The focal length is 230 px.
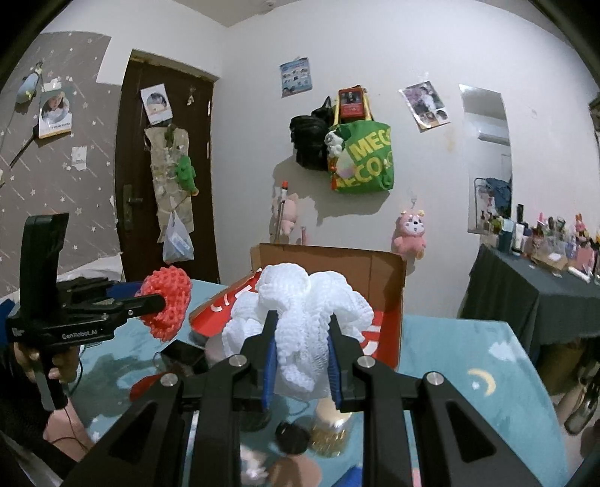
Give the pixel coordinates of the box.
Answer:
(330, 266)

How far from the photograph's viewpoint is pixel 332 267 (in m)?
0.517

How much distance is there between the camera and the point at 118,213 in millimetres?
953

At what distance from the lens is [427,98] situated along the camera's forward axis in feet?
2.923

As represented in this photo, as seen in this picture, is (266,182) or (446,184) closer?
(446,184)

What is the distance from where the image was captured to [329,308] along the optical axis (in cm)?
11.0

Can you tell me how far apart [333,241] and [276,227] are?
35.2cm

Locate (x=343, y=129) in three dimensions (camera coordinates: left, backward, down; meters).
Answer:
(-0.213, -1.004, -0.655)

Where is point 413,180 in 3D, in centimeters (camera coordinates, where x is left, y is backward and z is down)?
(-60.7, -107.7, -42.7)

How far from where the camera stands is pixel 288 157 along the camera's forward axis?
1327 millimetres

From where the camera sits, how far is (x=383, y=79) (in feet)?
3.118

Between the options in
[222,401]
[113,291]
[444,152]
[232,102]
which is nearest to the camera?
[222,401]

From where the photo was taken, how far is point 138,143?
97.0cm

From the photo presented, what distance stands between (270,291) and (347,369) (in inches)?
2.38

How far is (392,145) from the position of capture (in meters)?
1.069

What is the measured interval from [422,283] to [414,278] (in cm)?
5.8

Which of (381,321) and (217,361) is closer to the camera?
(217,361)

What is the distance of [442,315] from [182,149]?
1988mm

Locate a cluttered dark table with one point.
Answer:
(525, 292)
